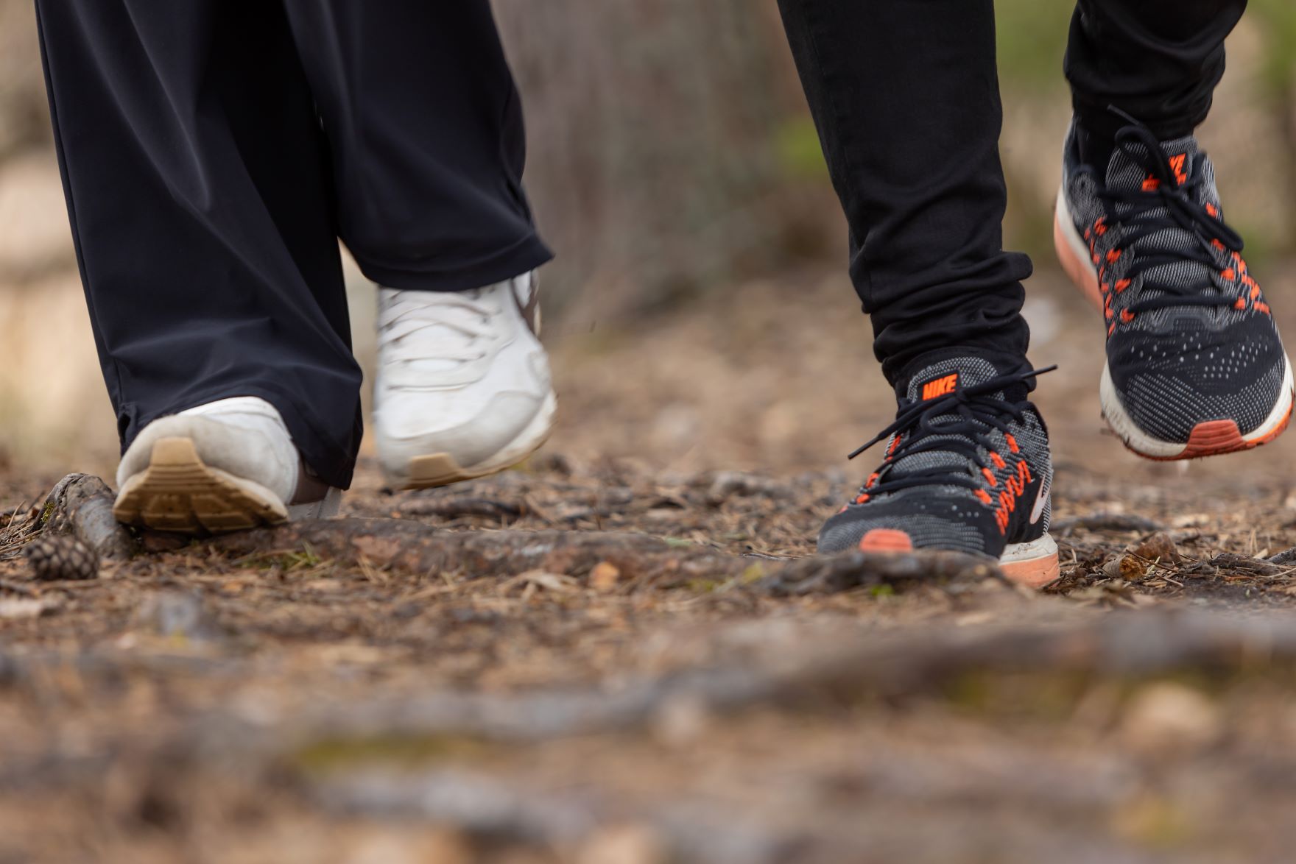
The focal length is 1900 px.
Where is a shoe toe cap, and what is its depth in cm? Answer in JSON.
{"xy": [911, 526], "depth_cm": 103.2}
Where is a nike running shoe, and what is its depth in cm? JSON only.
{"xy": [959, 475], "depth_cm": 106.1}
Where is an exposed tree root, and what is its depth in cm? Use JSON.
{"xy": [593, 552], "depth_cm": 102.8}
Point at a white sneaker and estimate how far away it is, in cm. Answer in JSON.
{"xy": [219, 472], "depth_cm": 104.1}
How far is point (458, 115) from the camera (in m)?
1.178
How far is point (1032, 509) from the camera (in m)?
1.101
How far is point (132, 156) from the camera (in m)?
1.141
